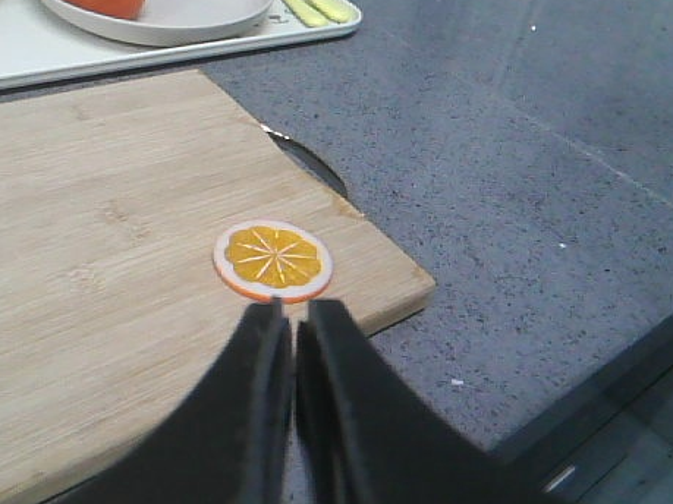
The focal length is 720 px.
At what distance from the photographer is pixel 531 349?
362mm

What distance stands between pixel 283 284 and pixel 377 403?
0.819ft

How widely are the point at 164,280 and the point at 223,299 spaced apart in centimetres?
2.9

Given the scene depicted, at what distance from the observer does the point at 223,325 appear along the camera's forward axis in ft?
1.029

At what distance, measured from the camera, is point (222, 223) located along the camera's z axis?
363 millimetres

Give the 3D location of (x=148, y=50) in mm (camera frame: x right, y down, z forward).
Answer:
(-138, -148, 513)

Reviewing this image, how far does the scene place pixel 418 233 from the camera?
414mm

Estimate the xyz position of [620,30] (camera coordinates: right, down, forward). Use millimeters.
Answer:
(287, -225, 730)

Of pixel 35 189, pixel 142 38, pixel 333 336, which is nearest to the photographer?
pixel 333 336

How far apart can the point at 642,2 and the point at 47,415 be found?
78.8 centimetres

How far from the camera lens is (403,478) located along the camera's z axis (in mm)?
70

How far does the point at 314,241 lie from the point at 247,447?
0.947 ft

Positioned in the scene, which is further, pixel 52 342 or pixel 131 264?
pixel 131 264

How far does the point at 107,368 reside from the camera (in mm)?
286

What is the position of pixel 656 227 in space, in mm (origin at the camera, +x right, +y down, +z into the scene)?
(198, -16, 464)

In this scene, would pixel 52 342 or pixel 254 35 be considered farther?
pixel 254 35

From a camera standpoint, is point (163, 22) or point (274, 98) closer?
point (274, 98)

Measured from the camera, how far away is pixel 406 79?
1.847 feet

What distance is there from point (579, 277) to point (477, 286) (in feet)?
0.209

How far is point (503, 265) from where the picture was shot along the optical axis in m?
0.407

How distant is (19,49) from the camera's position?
1.581 feet

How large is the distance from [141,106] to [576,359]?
0.284m

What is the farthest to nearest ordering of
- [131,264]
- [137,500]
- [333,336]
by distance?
[131,264] > [333,336] > [137,500]
